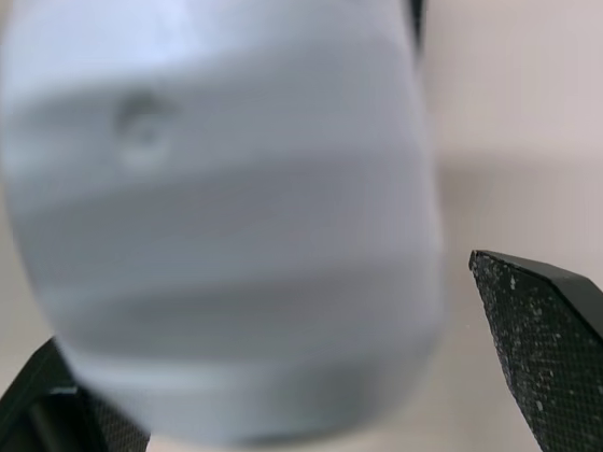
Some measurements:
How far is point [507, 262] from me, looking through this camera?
8.7 centimeters
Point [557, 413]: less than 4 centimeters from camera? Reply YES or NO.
NO
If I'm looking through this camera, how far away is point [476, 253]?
10.1 centimeters
